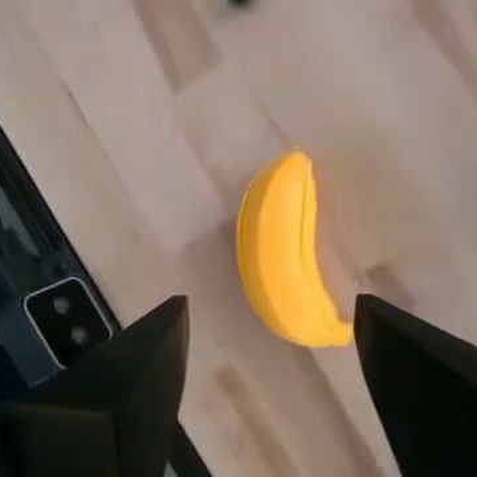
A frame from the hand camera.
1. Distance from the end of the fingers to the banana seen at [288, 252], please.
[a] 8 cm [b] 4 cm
a
